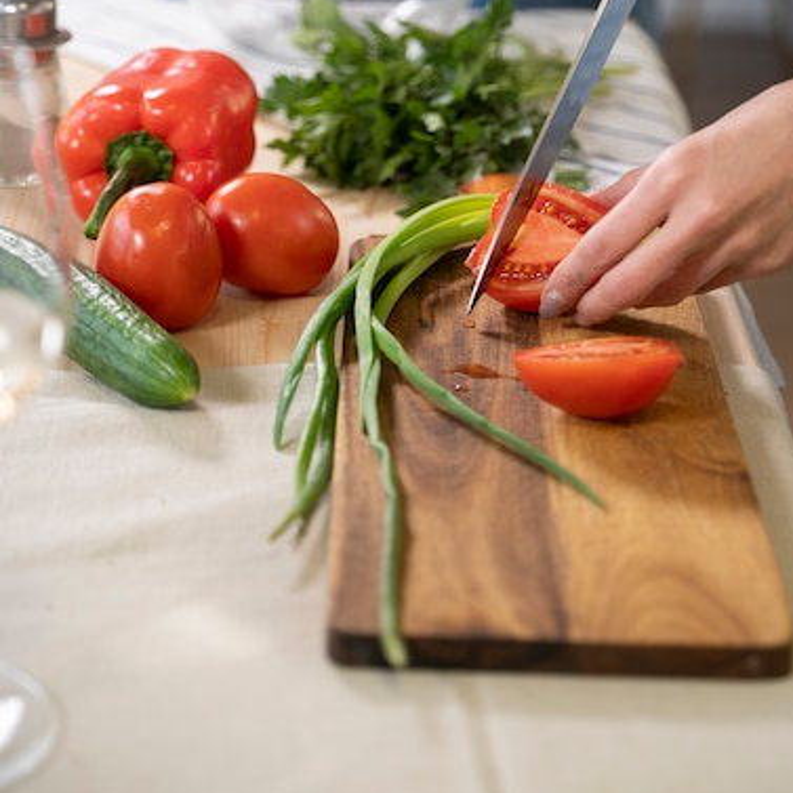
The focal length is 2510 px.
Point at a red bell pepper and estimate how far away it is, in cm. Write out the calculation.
Pixel: (158, 129)
Opposite edges: (64, 171), (255, 87)
Size in pixels = sqrt((255 - 64)^2 + (171 - 87)^2) = 209 px
Physical size: about 10.6 cm
Depth = focal length * physical size / size in pixels = 2510 * 10.6 / 209 = 127.3 cm
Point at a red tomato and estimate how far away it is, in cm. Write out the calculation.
Pixel: (600, 373)
Opposite edges: (522, 377), (680, 364)
Size in pixels = sqrt((680 - 522)^2 + (377 - 364)^2) = 159 px
Physical size: about 6.6 cm
Depth = focal length * physical size / size in pixels = 2510 * 6.6 / 159 = 104.2 cm
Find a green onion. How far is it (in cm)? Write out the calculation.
Pixel: (371, 350)
Opposite edges: (388, 661), (413, 215)
Size in pixels = sqrt((413 - 388)^2 + (661 - 215)^2) = 447 px
Physical size: about 19.8 cm
Depth = focal length * physical size / size in pixels = 2510 * 19.8 / 447 = 111.2 cm
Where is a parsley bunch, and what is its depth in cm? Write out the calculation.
Pixel: (415, 106)
Opposite edges: (270, 144), (560, 80)
Size in pixels = sqrt((560 - 270)^2 + (144 - 80)^2) = 297 px
Physical size: about 15.9 cm
Depth = focal length * physical size / size in pixels = 2510 * 15.9 / 297 = 134.4 cm
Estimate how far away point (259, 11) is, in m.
1.504
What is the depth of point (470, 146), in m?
1.330
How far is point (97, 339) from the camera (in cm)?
109.0
